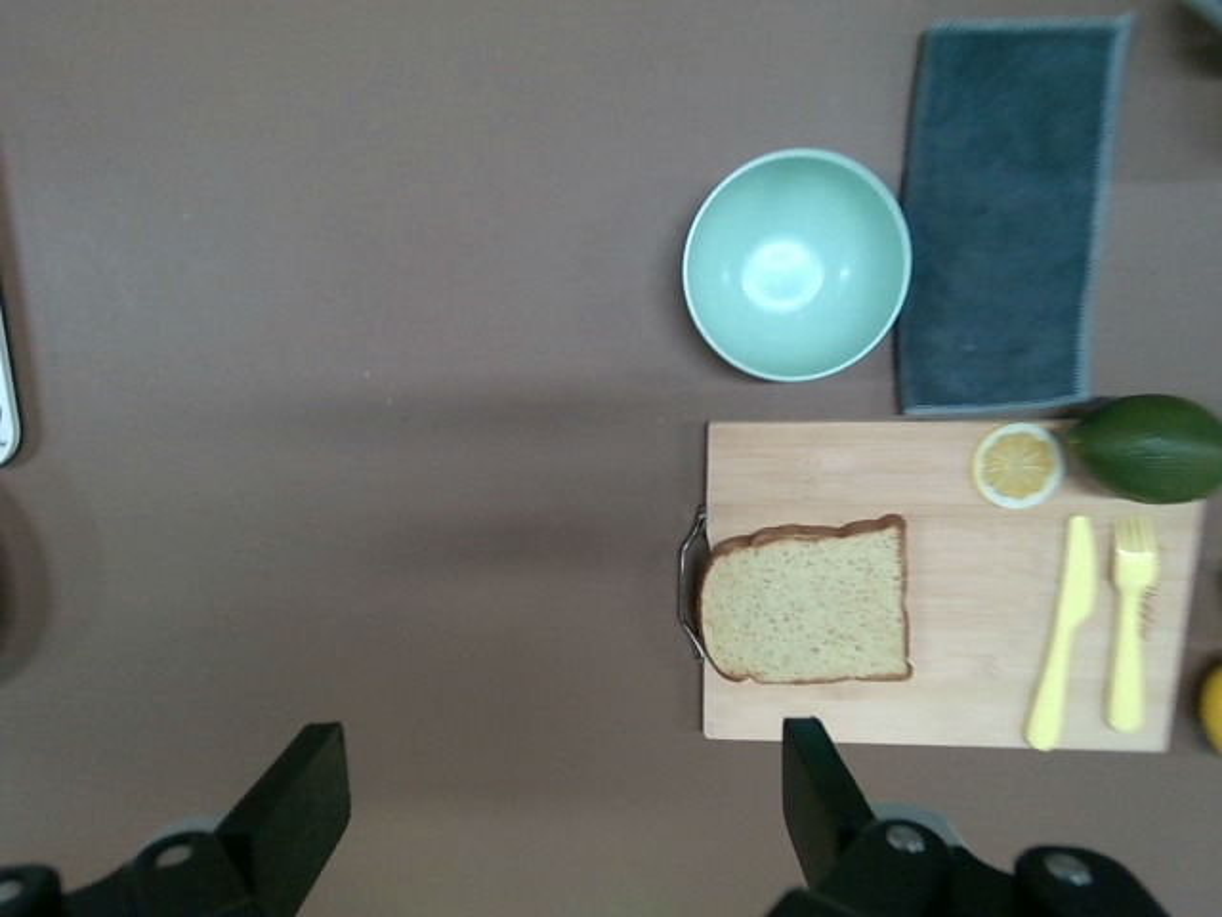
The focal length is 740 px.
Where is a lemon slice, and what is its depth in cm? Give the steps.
Location: (1016, 463)
Endpoints: (972, 465), (1062, 465)
Size in the image = 1062 − 972 = 90 px
Real size ≈ 5.8 cm
Depth = focal length × real size ÷ size in the image = 740 × 5.8 ÷ 90 = 47.7 cm
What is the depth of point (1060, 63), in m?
0.45
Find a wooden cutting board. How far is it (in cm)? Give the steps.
Location: (982, 562)
Endpoints: (948, 743), (957, 422)
Size in the image = √((957 − 948)² + (743 − 422)²) = 321 px
Real size ≈ 23.3 cm
Depth = focal length × real size ÷ size in the image = 740 × 23.3 ÷ 321 = 53.7 cm
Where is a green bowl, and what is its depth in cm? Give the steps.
Location: (799, 247)
Endpoints: (796, 149), (796, 381)
Size in the image = 381 − 149 = 232 px
Real size ≈ 13.5 cm
Depth = focal length × real size ÷ size in the image = 740 × 13.5 ÷ 232 = 43.1 cm
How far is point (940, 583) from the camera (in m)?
0.51
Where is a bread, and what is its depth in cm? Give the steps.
Location: (804, 602)
Endpoints: (699, 605), (905, 596)
Size in the image = √((905 − 699)² + (605 − 596)²) = 206 px
Real size ≈ 13.9 cm
Depth = focal length × real size ÷ size in the image = 740 × 13.9 ÷ 206 = 49.9 cm
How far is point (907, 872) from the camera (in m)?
0.10
